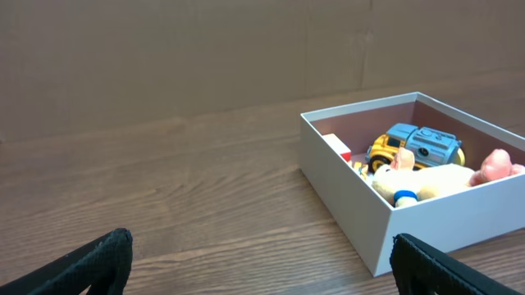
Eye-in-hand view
Nearer to the end effector: the plush animal at pixel 405,185 or the blue-and-yellow toy truck at pixel 435,144?
plush animal

